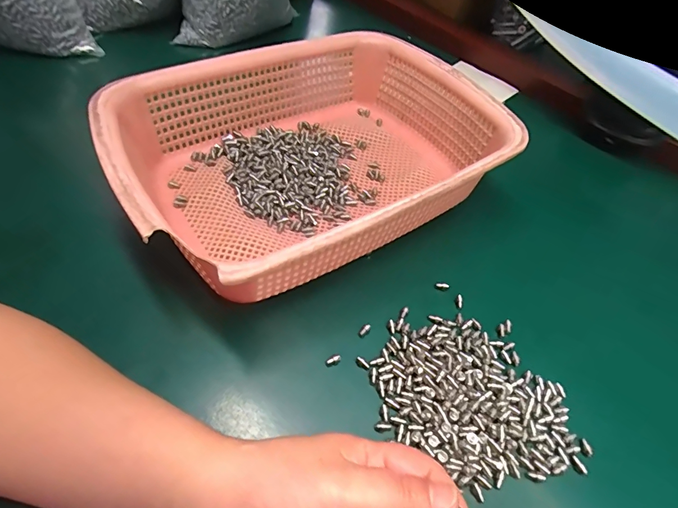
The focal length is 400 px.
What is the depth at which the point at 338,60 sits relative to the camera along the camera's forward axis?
39.9cm

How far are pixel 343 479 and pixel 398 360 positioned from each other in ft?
0.374

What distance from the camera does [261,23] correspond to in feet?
1.617

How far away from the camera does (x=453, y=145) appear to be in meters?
0.380

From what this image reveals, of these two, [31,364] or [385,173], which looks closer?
[31,364]

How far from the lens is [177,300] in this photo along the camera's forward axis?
0.298 meters

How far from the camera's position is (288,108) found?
0.401 meters

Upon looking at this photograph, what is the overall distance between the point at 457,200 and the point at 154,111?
25.8 cm

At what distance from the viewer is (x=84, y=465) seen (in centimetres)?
17.8

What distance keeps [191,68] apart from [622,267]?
0.387 meters

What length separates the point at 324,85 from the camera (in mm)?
408

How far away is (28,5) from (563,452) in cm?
58.3

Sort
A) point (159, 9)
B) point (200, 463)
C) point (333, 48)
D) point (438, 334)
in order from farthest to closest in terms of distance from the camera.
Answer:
point (159, 9)
point (333, 48)
point (438, 334)
point (200, 463)

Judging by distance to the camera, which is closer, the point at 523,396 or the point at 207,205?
the point at 523,396

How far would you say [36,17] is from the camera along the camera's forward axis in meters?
0.398

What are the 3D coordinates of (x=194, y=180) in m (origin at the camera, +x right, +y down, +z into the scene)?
(-0.122, -0.063, 0.344)

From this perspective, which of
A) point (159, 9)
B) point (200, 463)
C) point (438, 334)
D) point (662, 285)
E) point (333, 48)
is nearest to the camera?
point (200, 463)

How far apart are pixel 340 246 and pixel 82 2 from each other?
434mm

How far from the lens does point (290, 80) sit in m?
0.386

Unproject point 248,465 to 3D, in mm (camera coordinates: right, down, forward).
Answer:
(-39, 92, 176)

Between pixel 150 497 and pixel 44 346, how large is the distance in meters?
0.090

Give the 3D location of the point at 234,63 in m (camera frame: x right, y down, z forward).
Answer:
(-0.089, -0.163, 0.346)
